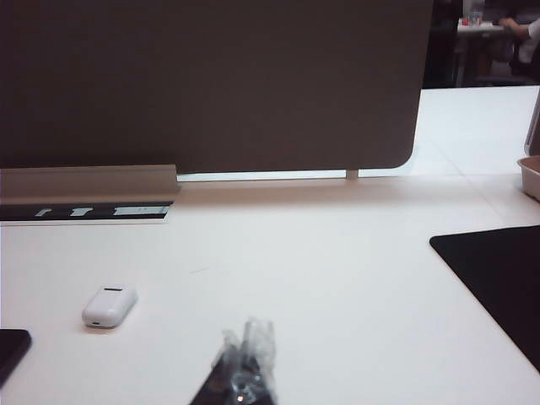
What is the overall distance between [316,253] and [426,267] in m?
0.137

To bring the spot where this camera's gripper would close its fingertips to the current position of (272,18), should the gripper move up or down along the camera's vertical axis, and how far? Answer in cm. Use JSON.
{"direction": "up", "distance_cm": 31.5}

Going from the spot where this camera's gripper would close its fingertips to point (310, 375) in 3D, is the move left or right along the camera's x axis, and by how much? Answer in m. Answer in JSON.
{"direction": "right", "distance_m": 0.042}

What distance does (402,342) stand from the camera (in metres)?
0.376

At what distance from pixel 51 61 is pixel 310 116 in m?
0.434

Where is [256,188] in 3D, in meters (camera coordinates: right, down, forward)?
(-0.035, -0.023, 0.705)

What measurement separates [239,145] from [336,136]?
0.173 metres

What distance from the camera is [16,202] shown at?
2.304 feet

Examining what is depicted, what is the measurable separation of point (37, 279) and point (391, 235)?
0.475 metres

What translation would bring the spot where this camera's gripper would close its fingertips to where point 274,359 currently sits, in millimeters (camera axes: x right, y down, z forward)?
(9, 113, 271)

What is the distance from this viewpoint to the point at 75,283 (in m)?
0.481

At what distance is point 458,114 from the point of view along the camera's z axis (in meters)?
1.060

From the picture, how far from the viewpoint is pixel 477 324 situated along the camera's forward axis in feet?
1.287

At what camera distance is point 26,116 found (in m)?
0.675

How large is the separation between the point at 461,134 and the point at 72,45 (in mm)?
823

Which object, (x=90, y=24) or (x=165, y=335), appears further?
(x=90, y=24)

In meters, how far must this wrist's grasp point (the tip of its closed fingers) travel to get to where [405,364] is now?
0.311

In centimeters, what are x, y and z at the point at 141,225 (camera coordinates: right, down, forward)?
(-21.0, 3.8, 60.4)

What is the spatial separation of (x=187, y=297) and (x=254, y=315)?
86mm

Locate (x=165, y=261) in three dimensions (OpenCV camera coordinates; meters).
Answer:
(-0.146, 0.080, 0.515)

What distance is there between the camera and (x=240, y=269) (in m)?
0.490

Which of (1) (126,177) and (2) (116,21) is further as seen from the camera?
(1) (126,177)

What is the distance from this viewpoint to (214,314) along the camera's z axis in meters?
0.423

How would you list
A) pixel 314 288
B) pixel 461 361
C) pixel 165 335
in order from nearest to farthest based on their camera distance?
pixel 461 361, pixel 165 335, pixel 314 288

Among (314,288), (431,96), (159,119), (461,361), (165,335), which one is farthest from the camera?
(431,96)

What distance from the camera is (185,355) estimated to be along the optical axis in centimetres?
37.5

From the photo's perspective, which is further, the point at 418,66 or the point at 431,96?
the point at 431,96
